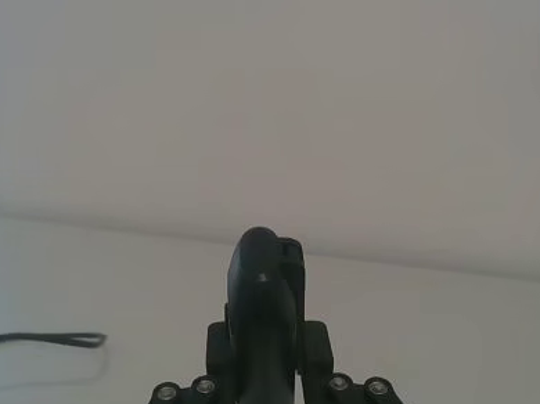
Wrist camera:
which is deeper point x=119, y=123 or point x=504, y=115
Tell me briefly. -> Probably point x=119, y=123.
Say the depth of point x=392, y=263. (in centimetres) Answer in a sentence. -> Its depth is about 65.3 centimeters.
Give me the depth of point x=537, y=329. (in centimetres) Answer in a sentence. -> The depth is 50.1 centimeters.
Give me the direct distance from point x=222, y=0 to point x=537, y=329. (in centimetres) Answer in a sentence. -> It comes to 46.2 centimeters.
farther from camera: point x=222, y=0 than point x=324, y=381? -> yes
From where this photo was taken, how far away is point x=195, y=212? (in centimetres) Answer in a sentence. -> That's 72.9 centimeters.
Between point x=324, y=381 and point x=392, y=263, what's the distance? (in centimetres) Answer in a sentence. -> My estimate is 51.7 centimeters.
